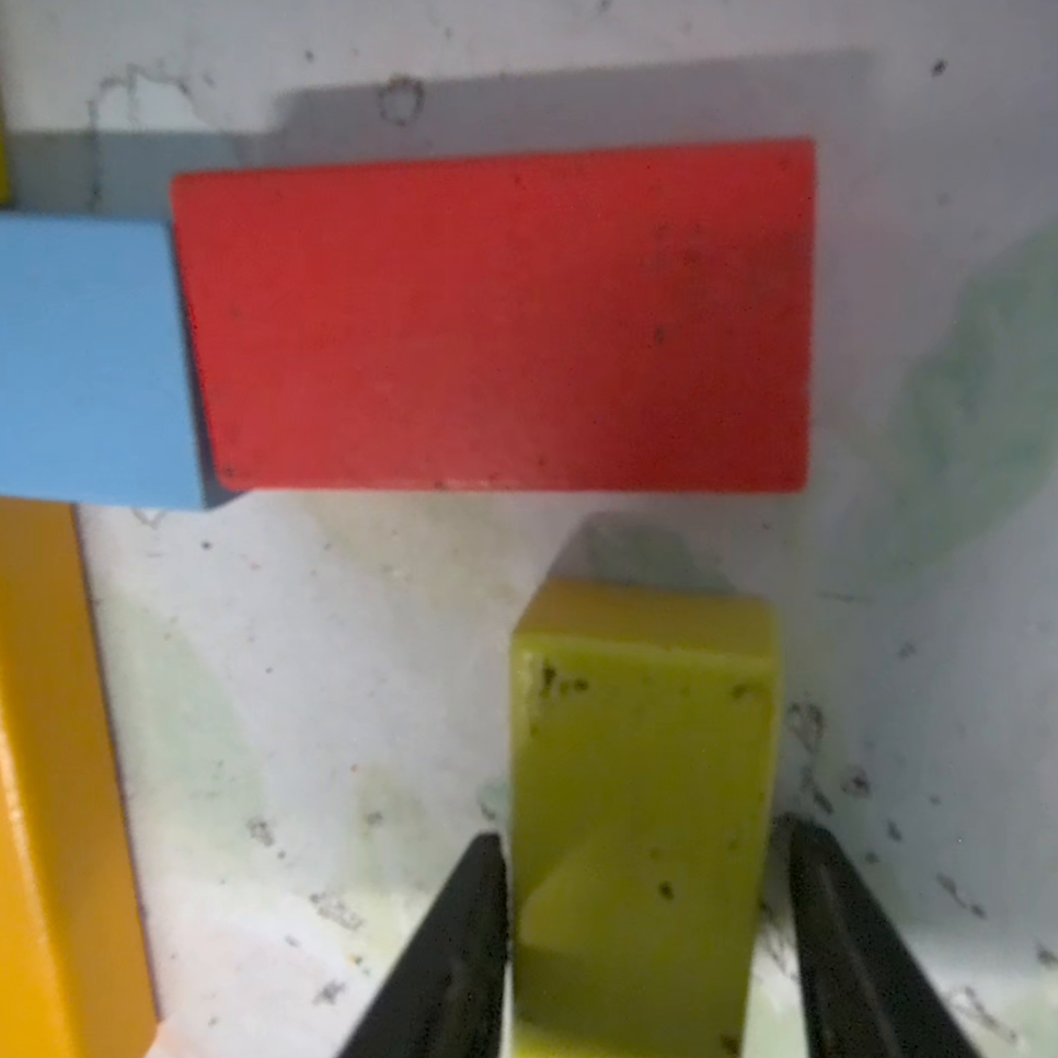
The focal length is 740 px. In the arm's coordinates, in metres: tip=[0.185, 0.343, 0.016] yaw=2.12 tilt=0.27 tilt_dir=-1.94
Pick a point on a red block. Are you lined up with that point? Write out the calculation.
Red block: pixel (499, 315)
Where the gripper would land: (629, 854)
Gap right in the picture ≈ -0.011 m
Gap up in the picture ≈ 0.065 m
Picture right, in the arm's axes = (cos(yaw), sin(yaw)) = (cos(2.12), sin(2.12)) = (-0.522, 0.853)
Picture up, in the arm's axes = (-sin(yaw), cos(yaw)) = (-0.853, -0.522)
Move = gap right × picture right + gap up × picture up = -0.011 × (-0.522, 0.853) + 0.065 × (-0.853, -0.522) = (-0.050, -0.043) m
New position = tip + move = (0.185, 0.343) + (-0.050, -0.043) = (0.135, 0.300) m
Distance to move = √((-0.050)² + (-0.043)²) = 0.066 m
Lined up (within 0.02 m)? 0.066 ≥ 0.02, so no
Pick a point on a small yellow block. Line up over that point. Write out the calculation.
Small yellow block: pixel (646, 782)
Where the gripper would land: (629, 854)
Gap right in the picture ≈ 0.003 m
Gap up in the picture ≈ 0.020 m
Picture right, in the arm's axes = (cos(yaw), sin(yaw)) = (cos(2.12), sin(2.12)) = (-0.522, 0.853)
Picture up, in the arm's axes = (-sin(yaw), cos(yaw)) = (-0.853, -0.522)
Move = gap right × picture right + gap up × picture up = 0.003 × (-0.522, 0.853) + 0.020 × (-0.853, -0.522) = (-0.019, -0.008) m
New position = tip + move = (0.185, 0.343) + (-0.019, -0.008) = (0.166, 0.335) m
Distance to move = √((-0.019)² + (-0.008)²) = 0.021 m
Lined up before the move (within 0.02 m)? 0.021 ≥ 0.02, so no
